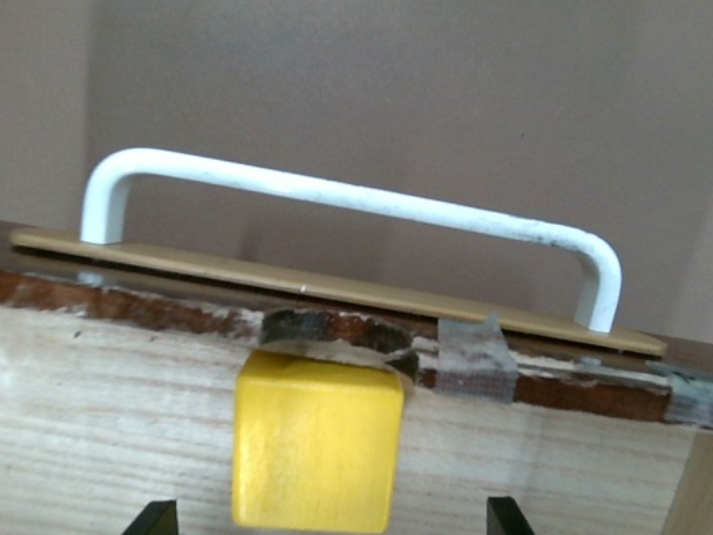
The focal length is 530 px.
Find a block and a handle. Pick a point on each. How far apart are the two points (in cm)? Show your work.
Block: pixel (316, 442), depth ≈ 15.0 cm
Handle: pixel (354, 199), depth ≈ 15.0 cm
Gap across the image ≈ 7.0 cm
Depth gap = 15.0 - 15.0 = 0.0 cm
Distance = √(gap across the image² + depth gap²) = √(7.0² + 0.0²) = 7.0 cm
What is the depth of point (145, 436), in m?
0.203
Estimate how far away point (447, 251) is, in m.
0.301
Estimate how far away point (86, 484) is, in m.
0.207
